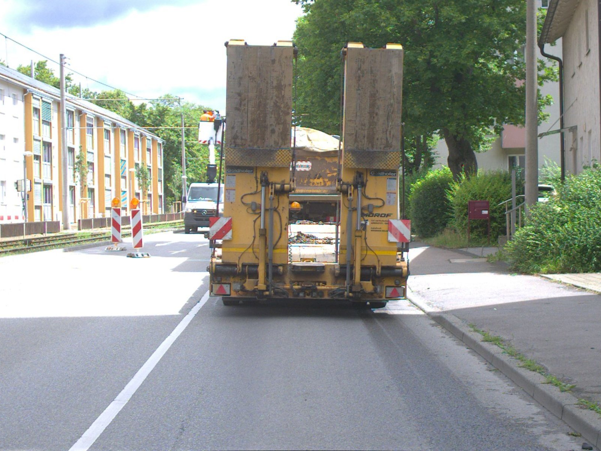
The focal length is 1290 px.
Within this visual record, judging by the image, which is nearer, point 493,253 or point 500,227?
point 493,253

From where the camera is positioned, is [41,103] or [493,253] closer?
[493,253]

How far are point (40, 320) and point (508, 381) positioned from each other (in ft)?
23.8

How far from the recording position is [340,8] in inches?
1473

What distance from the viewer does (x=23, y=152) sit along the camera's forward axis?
250 ft

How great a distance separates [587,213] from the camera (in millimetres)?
22652

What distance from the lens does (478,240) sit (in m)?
34.7

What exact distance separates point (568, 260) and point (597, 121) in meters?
8.78

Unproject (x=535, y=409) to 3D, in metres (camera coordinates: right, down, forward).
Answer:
(1.75, 1.36, 9.57)

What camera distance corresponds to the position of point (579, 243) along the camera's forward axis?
22.3m

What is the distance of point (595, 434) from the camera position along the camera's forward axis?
26.8ft

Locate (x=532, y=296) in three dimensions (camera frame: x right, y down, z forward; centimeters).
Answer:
(331, 101, 1837)

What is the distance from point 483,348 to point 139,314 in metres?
5.59

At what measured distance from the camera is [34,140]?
7870 centimetres

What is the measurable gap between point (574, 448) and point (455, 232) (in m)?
29.5

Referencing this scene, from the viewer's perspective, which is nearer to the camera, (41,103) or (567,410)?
(567,410)

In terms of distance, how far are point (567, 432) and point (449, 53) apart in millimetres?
28760

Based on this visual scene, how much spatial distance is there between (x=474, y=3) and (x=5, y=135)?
140ft

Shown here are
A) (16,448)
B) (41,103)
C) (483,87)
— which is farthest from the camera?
(41,103)

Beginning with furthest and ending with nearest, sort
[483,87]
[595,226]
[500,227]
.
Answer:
[483,87], [500,227], [595,226]

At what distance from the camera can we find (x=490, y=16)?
123 ft

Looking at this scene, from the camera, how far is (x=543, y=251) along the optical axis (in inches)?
896

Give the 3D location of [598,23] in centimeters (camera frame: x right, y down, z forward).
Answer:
(677, -455, 2922)
